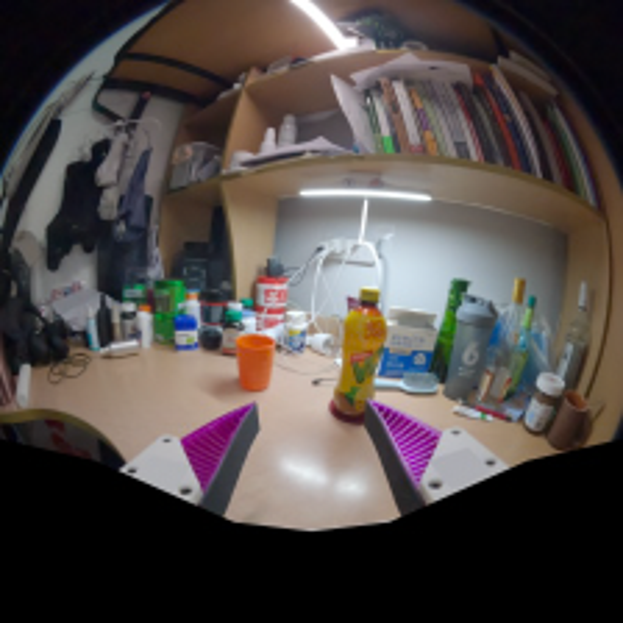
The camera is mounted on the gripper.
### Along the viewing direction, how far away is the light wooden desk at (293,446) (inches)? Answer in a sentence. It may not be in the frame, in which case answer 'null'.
I'd estimate 12 inches.

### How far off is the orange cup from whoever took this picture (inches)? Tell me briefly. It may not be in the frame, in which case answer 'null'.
Around 16 inches.

